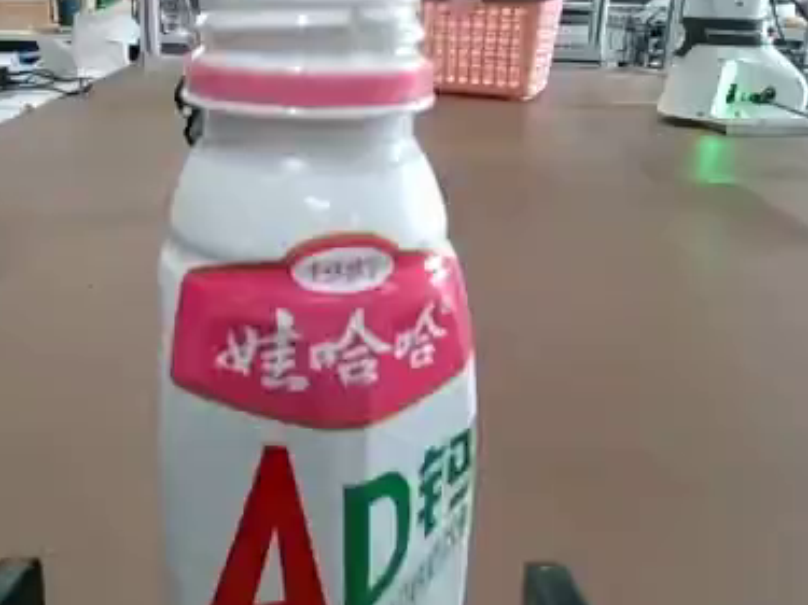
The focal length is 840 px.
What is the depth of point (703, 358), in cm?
46.9
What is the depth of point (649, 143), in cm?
106.7
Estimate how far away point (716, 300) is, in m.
0.552
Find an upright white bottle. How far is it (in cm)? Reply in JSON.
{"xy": [319, 423], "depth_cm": 13.1}
